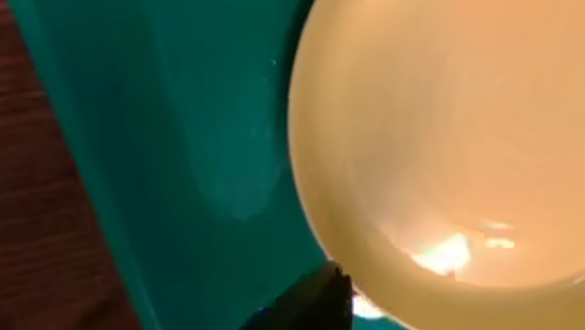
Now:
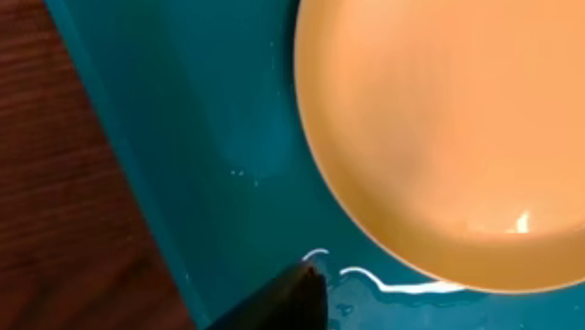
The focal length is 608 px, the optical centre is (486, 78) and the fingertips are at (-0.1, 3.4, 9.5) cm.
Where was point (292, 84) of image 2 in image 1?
[283, 122]
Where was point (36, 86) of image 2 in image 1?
[4, 113]
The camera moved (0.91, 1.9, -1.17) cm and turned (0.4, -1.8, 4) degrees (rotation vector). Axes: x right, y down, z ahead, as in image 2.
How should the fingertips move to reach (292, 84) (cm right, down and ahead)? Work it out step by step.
Match in image 1: (283, 122)
Lens distortion: small
Corrected for the turn = (283, 122) rotated by (-0.4, 1.8, -4) degrees = (308, 139)
Disparity in y = 139 - 84 = 55 px
Pixels from centre = 139 - 78 = 61 px
Depth = (focal length * move down - pixels from centre * move ahead) / disparity = (608 * 1.9 - 61 * (-1.17)) / 55 = (1155.2 - (-71.37)) / 55 = 1226.57 / 55 = 22.3 cm
Right of the camera = (x - centre x) * depth / focal length = (292 - 486) * 22.3 / 608 = -7.1 cm
Down from the camera = (y - centre y) * depth / focal length = (84 - 78) * 22.3 / 608 = 0.2 cm
From the fingertips = (right, down, depth) - fingertips = (-7.1, 0.2, 22.3) - (-0.1, 3.4, 9.5) = (-7.0, -3.2, 12.8) cm
Between the fingers? no
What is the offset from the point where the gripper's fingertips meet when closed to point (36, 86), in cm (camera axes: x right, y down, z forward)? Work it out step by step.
Match in image 1: (4, 113)
Lens distortion: small
Corrected for the turn = (4, 113) rotated by (-0.4, 1.8, -4) degrees = (38, 148)
Disparity in y = 148 - 86 = 62 px
Pixels from centre = 148 - 78 = 70 px
Depth = (focal length * move down - pixels from centre * move ahead) / disparity = (608 * 1.9 - 70 * (-1.17)) / 62 = (1155.2 - (-81.9)) / 62 = 1237.1 / 62 = 20.0 cm
Right of the camera ~ -15.0 cm
Down from the camera ~ 0.3 cm
From the fingertips = (right, down, depth) - fingertips = (-15.0, 0.3, 20.0) - (-0.1, 3.4, 9.5) = (-14.9, -3.1, 10.5) cm
Between the fingers? no
